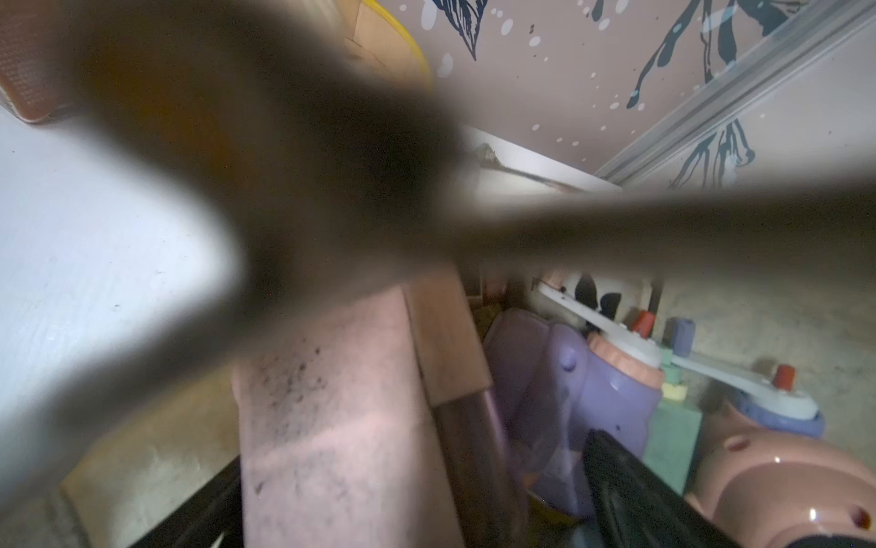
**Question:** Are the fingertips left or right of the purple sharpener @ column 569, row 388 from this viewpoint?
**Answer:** Left

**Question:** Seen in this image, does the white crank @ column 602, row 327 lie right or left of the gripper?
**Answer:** Right

